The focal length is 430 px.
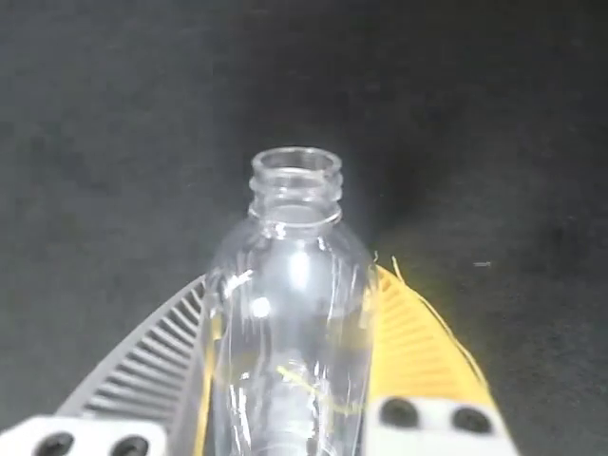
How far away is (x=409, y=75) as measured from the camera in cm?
12.9

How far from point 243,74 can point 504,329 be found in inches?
4.91

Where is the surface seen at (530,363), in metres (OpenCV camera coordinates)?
(0.086, 0.051, 0.157)

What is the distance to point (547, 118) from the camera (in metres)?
0.129

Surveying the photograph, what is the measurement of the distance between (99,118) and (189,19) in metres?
0.045

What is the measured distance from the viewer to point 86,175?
154mm

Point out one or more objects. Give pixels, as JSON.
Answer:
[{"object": "uncapped bottle", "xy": [290, 324]}]

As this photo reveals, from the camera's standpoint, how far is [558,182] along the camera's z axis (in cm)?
13.5

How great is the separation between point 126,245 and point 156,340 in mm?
73

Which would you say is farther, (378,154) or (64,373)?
(64,373)

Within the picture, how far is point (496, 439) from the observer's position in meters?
0.074

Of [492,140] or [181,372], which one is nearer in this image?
[181,372]

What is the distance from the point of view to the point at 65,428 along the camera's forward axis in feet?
0.237

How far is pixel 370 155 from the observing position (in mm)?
139

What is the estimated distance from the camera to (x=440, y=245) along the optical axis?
14.6cm

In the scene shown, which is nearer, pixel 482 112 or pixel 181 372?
pixel 181 372

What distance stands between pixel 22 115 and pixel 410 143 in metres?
0.132

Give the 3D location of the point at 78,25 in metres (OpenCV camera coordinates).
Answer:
(-0.067, -0.062, 0.136)
